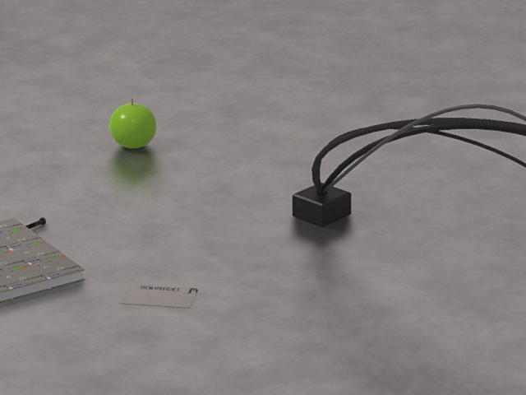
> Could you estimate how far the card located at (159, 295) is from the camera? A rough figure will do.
Around 2.7 meters.
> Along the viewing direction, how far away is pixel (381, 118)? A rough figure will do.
Around 3.2 meters.
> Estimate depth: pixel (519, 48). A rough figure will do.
Around 3.5 meters.
